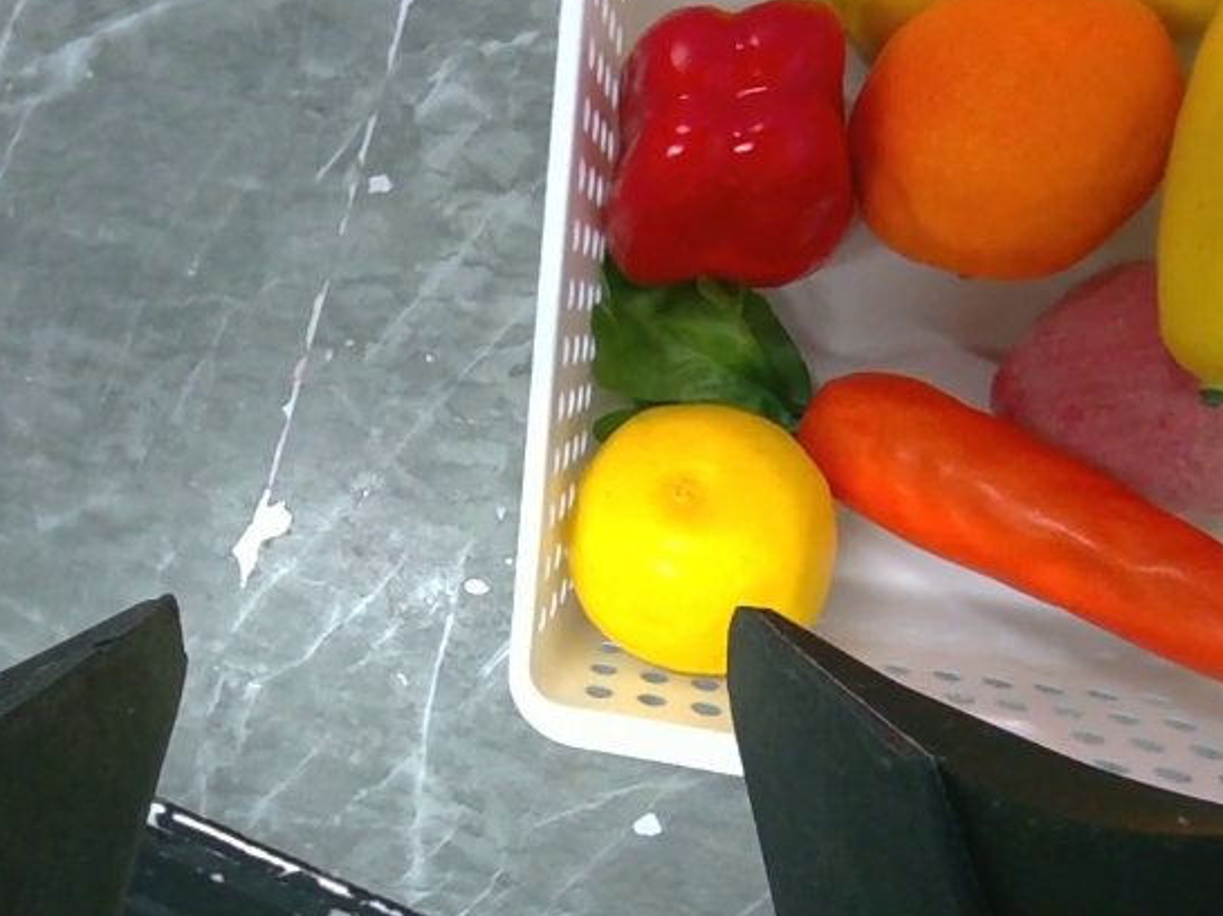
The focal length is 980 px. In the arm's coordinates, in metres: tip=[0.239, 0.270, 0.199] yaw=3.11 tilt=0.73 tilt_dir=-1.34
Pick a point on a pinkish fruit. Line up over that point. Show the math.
Pinkish fruit: at (1152, 396)
Spot straight below the gripper: (580, 492)
Error right in the image ≈ 0.139 m
Error up in the image ≈ 0.027 m
Image right, in the arm's axes = (cos(yaw), sin(yaw)) = (cos(3.11), sin(3.11)) = (-1.000, 0.032)
Image up, in the arm's axes = (-sin(yaw), cos(yaw)) = (-0.032, -1.000)
Move = error right · image right + error up · image up = 0.139 · (-1.000, 0.032) + 0.027 · (-0.032, -1.000) = (-0.140, -0.023) m
Target = tip + move = (0.239, 0.270) + (-0.140, -0.023) = (0.099, 0.247) m
Length of the move = √((-0.140)² + (-0.023)²) = 0.142 m
Lined up before moving (within 0.02 m)? 0.142 ≥ 0.02, so no
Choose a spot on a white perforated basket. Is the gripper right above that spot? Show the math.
White perforated basket: at (546, 441)
Spot straight below the gripper: (580, 492)
Error right in the image ≈ -0.006 m
Error up in the image ≈ 0.016 m
Image right, in the arm's axes = (cos(yaw), sin(yaw)) = (cos(3.11), sin(3.11)) = (-1.000, 0.032)
Image up, in the arm's axes = (-sin(yaw), cos(yaw)) = (-0.032, -1.000)
Move = error right · image right + error up · image up = -0.006 · (-1.000, 0.032) + 0.016 · (-0.032, -1.000) = (0.005, -0.016) m
Target = tip + move = (0.239, 0.270) + (0.005, -0.016) = (0.244, 0.254) m
Length of the move = √(0.005² + (-0.016)²) = 0.017 m
Lined up (within 0.02 m)? 0.017 < 0.02, so yes
